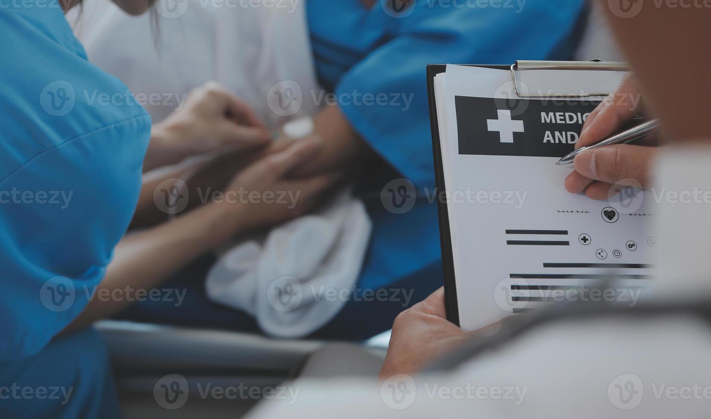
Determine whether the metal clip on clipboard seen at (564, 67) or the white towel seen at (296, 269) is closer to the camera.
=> That would be the metal clip on clipboard.
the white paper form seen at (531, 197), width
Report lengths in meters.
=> Roughly 0.208 m.
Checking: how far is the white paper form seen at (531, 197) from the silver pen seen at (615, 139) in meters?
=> 0.095 m or so.
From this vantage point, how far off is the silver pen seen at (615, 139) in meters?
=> 0.628 m.
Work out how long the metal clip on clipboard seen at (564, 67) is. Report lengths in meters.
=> It measures roughly 0.119 m.
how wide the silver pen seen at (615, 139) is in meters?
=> Close to 0.008 m.
